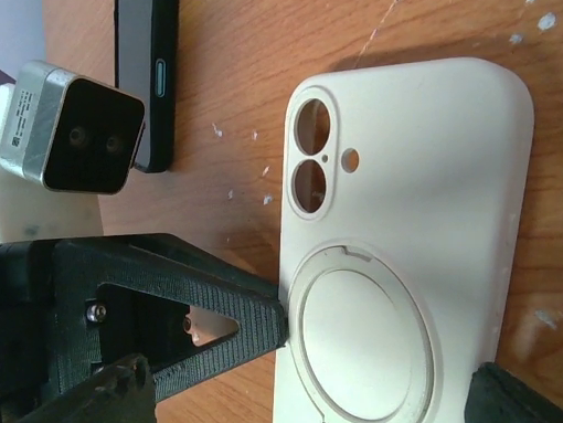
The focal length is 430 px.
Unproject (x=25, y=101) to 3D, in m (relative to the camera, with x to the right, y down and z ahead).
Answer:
(-0.091, -0.039, 0.159)

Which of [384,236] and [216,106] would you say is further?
[216,106]

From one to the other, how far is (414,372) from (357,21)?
3.96 inches

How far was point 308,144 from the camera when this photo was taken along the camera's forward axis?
13.4 cm

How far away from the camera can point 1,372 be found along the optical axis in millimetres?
139

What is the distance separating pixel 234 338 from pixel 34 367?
6.9cm

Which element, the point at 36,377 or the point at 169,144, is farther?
the point at 169,144

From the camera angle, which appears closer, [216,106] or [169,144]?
[216,106]

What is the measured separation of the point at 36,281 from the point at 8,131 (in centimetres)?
5.7

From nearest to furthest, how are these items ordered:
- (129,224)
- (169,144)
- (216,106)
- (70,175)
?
(70,175) < (216,106) < (169,144) < (129,224)

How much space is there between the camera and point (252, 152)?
0.598 feet

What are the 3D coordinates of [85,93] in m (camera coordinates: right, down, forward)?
(-0.071, -0.043, 0.161)

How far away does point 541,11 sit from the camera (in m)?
0.09

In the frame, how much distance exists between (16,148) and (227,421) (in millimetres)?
155

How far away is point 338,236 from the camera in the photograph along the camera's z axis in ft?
0.40

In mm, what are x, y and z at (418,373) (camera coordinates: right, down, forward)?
(33, 39, 100)

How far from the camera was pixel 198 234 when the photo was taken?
0.23m

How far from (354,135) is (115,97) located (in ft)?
0.34

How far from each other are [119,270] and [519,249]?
12.0 cm

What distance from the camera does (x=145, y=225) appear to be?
0.979ft

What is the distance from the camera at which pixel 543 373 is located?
8.9 cm

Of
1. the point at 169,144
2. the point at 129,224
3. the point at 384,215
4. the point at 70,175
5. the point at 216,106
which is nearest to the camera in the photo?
the point at 384,215

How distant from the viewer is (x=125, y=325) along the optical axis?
0.16 metres
